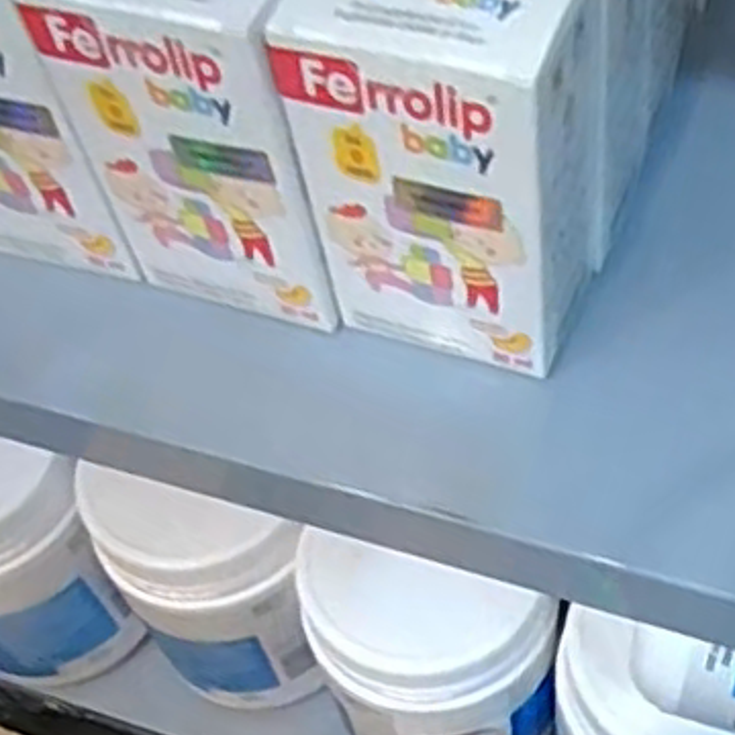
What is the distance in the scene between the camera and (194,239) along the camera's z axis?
0.30m

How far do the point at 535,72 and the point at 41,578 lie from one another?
0.36 meters

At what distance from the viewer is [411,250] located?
0.886 feet

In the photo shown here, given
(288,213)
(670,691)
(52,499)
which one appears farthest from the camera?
(52,499)

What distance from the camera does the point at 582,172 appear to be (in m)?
0.27

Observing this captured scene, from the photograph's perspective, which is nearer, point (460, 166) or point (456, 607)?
point (460, 166)

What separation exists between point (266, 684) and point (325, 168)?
33.0cm

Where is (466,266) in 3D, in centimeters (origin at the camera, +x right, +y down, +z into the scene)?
(2.3, -2.3, 26.6)

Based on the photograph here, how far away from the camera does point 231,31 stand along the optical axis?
0.777ft

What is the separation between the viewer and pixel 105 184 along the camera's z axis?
296mm

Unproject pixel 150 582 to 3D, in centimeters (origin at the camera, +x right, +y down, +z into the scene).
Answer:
(-8.5, 8.5, 46.3)

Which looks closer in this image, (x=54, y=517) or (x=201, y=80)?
(x=201, y=80)

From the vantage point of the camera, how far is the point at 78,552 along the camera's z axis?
50.5 cm

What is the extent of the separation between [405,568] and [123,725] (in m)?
0.25

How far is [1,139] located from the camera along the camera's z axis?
298 millimetres

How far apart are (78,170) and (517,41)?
0.12 metres

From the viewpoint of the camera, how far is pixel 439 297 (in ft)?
0.91

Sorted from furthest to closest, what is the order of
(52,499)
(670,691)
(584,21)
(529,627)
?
(52,499), (529,627), (670,691), (584,21)

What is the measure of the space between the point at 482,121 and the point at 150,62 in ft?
0.23

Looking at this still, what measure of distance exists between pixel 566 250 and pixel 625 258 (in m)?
0.04

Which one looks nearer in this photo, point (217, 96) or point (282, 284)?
point (217, 96)

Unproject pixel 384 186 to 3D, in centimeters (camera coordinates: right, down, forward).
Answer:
(0.4, -3.9, 25.6)

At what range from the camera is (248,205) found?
0.28 metres
